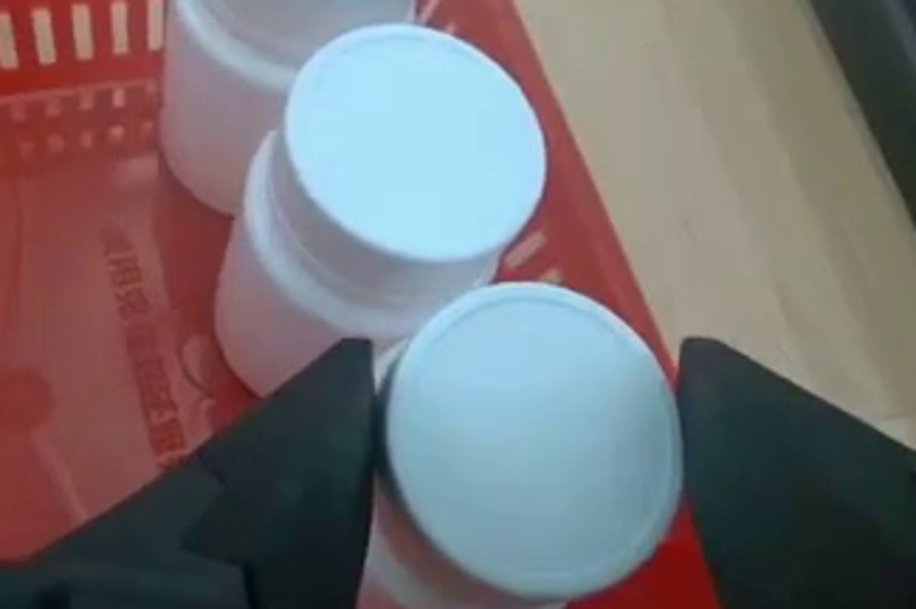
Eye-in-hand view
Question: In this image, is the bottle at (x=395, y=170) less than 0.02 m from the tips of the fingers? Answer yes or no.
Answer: no

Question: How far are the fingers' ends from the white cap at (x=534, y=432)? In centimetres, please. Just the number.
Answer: 1.3

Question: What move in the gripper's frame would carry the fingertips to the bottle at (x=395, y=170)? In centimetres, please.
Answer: left 1.5, up 2.5, forward 1.8

